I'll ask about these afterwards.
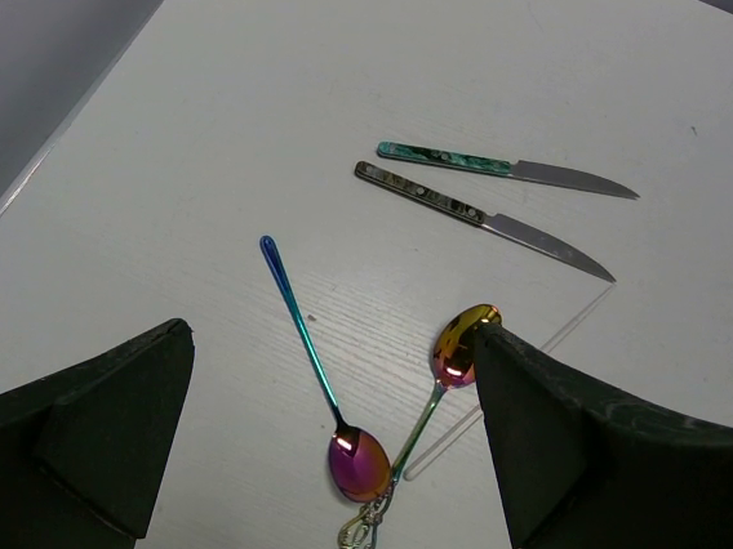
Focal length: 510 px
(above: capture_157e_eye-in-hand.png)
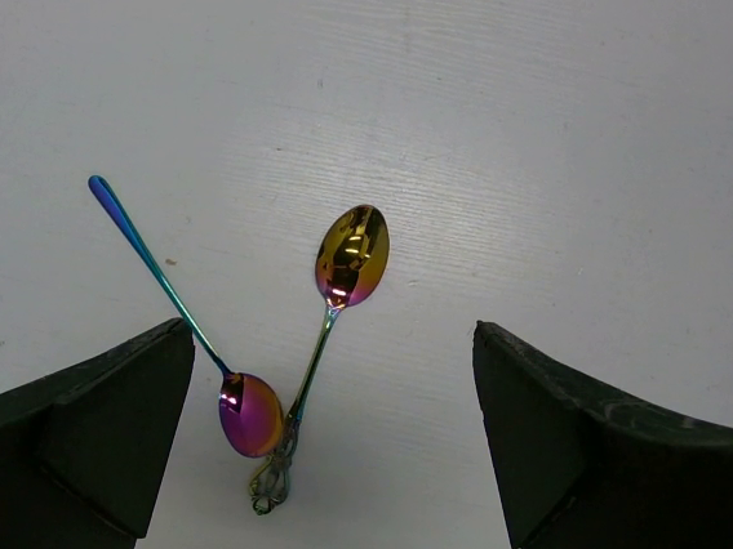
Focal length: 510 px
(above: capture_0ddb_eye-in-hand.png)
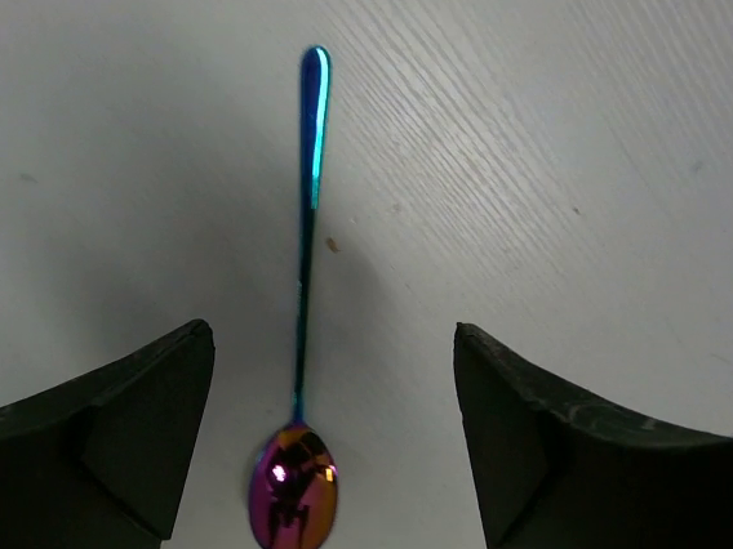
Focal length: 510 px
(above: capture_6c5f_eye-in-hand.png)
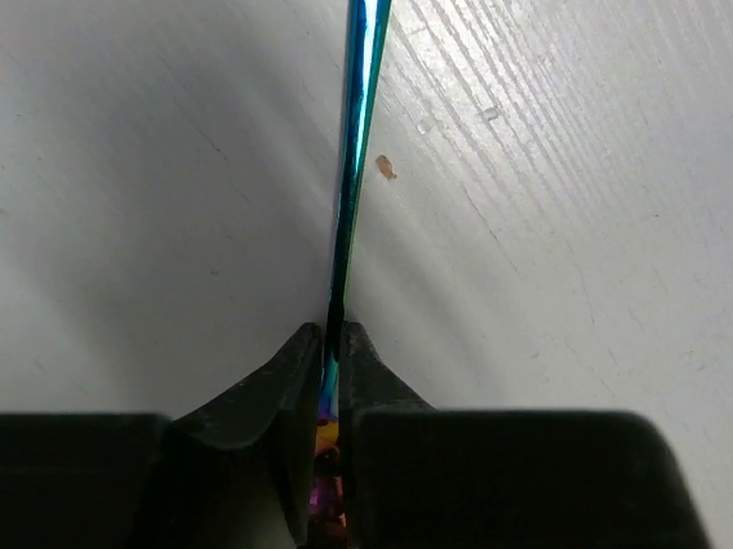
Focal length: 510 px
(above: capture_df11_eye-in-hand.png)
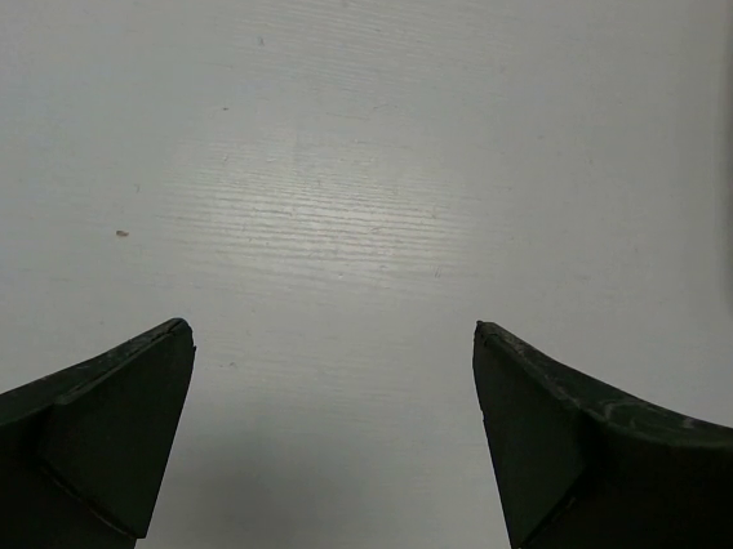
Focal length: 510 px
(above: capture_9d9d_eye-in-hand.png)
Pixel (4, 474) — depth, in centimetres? 6.8cm
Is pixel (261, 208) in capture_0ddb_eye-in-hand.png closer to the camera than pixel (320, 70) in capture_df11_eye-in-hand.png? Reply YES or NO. NO
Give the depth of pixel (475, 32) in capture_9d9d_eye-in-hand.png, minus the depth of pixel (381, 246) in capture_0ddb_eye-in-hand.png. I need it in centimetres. 4.7cm
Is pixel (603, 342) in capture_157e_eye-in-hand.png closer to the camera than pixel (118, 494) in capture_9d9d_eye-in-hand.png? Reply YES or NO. NO
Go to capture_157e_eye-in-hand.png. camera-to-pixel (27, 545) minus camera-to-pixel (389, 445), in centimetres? -28.8cm
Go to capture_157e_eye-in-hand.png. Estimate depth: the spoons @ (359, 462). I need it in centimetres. 33.6cm
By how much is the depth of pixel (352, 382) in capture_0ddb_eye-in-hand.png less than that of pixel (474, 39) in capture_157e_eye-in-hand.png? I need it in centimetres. 16.4cm
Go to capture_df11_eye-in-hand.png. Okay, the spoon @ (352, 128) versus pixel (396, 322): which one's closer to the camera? the spoon @ (352, 128)
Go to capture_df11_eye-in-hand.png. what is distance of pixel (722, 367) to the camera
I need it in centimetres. 16.7cm
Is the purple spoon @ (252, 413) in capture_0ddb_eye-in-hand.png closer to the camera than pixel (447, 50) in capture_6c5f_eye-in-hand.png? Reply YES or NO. NO
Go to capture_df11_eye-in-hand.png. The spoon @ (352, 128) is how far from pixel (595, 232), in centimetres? 7.3cm
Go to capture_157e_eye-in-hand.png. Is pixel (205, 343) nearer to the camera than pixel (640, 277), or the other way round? pixel (205, 343)
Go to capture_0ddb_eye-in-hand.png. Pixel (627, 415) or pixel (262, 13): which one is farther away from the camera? pixel (262, 13)
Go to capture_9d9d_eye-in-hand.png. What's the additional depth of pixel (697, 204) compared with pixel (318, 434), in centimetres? 6.0cm
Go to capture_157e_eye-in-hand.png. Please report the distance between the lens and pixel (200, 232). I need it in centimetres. 39.4cm
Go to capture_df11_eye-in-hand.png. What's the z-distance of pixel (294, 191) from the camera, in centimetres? 12.9cm
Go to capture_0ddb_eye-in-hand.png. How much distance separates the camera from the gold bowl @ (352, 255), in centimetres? 30.3cm
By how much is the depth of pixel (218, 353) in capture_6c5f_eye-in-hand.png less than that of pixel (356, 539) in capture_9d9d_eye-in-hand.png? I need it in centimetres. 9.6cm
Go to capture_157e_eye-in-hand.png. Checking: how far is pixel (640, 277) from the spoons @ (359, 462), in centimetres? 28.2cm
